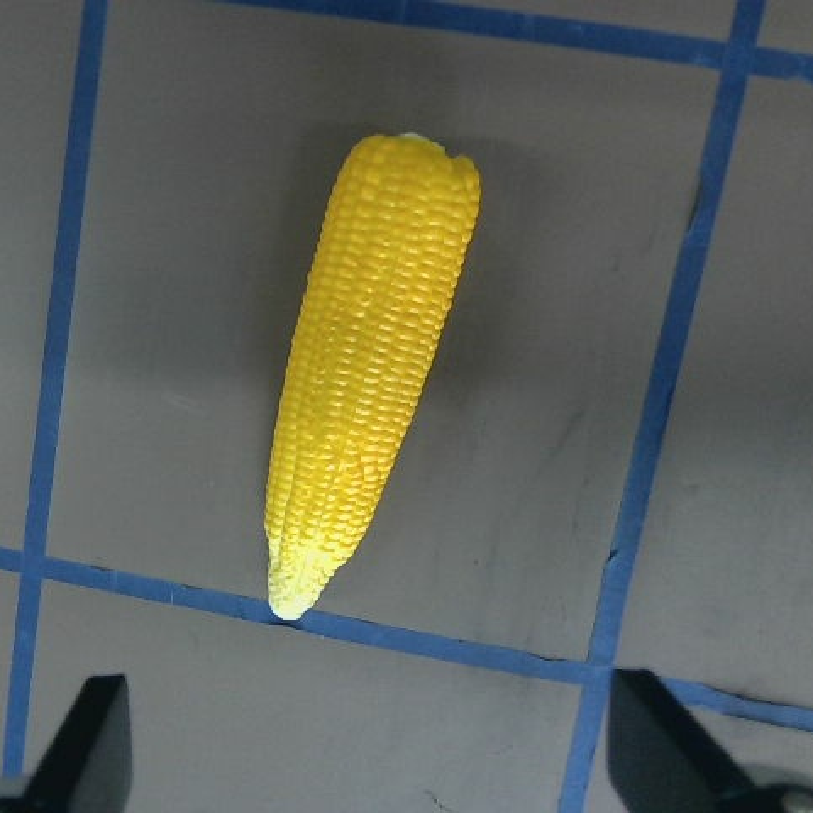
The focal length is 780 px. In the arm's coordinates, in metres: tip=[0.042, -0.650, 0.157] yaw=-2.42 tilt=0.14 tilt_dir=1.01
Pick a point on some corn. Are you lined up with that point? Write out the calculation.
Corn: at (403, 204)
Going straight down, the gripper lands at: (384, 497)
Gap right in the picture ≈ 0.007 m
Gap up in the picture ≈ 0.108 m
Picture right, in the arm's axes = (cos(yaw), sin(yaw)) = (cos(-2.42), sin(-2.42)) = (-0.751, -0.661)
Picture up, in the arm's axes = (-sin(yaw), cos(yaw)) = (0.661, -0.751)
Move = gap right * picture right + gap up * picture up = 0.007 * (-0.751, -0.661) + 0.108 * (0.661, -0.751) = (0.066, -0.086) m
Goal = tip + move = (0.042, -0.650) + (0.066, -0.086) = (0.108, -0.736) m
Length of the move = sqrt(0.066^2 + (-0.086)^2) = 0.108 m
Lined up (within 0.02 m)? 0.108 >= 0.02, so no
